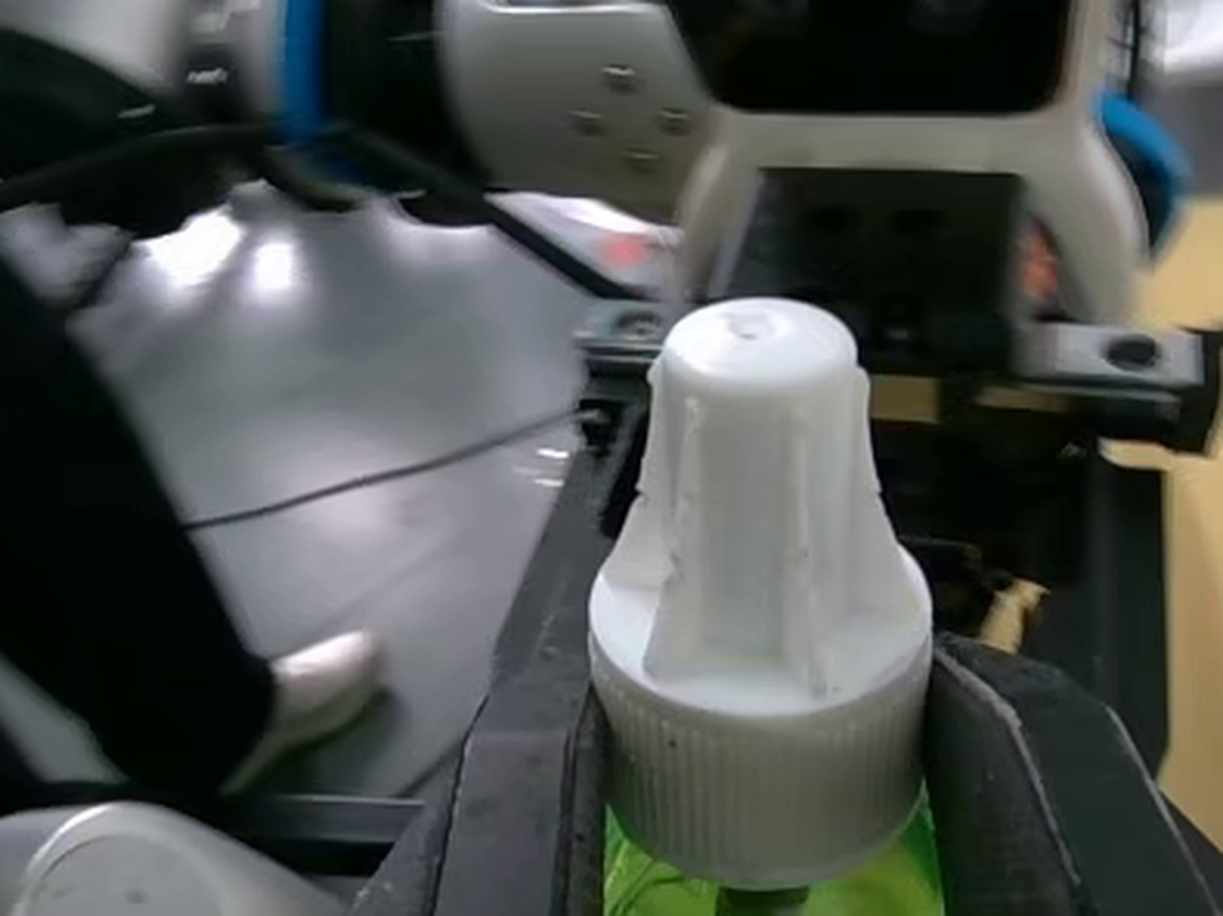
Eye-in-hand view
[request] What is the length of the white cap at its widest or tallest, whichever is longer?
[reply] 44 mm
